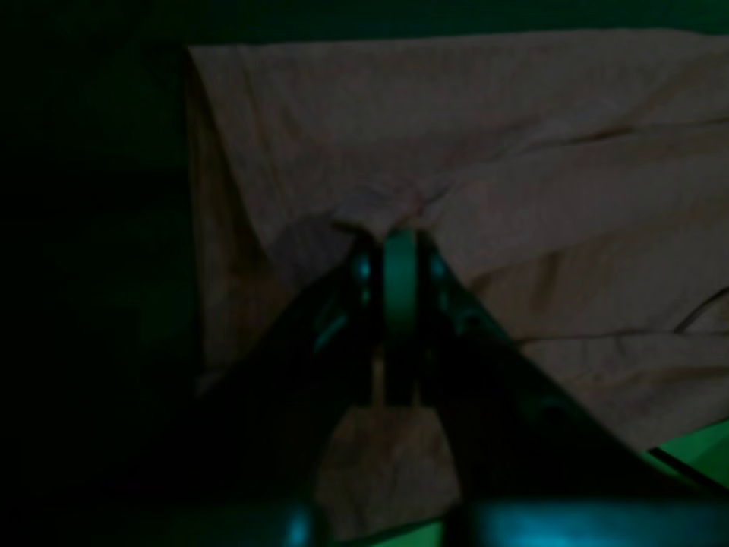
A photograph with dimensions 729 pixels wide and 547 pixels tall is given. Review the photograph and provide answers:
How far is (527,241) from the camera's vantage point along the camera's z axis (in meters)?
0.197

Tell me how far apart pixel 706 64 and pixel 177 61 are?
0.897 ft

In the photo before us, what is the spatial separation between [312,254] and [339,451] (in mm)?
96

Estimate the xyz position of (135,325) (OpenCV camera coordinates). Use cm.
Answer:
(-9.0, 2.1, 16.9)

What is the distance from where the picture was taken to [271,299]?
17.7 cm

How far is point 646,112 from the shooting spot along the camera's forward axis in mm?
210

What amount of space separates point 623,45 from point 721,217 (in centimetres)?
12.7

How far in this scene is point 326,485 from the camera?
197 millimetres

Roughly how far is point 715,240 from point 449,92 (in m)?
0.203

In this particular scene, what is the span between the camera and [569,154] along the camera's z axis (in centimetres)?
19.7

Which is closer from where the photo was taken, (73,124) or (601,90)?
(73,124)

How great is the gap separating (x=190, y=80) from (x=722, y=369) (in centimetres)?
34.1

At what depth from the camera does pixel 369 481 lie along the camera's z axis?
0.658 feet

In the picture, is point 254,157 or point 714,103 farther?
point 714,103

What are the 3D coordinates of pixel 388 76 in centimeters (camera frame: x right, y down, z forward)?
(1.1, -8.6, 18.0)

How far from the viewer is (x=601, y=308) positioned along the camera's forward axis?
22.8cm

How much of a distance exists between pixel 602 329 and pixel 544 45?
156 millimetres

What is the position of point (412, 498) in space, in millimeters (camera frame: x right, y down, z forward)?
(25, 114, 206)

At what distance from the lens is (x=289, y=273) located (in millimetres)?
173

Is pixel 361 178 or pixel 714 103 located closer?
pixel 361 178

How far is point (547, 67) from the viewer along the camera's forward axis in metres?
0.199
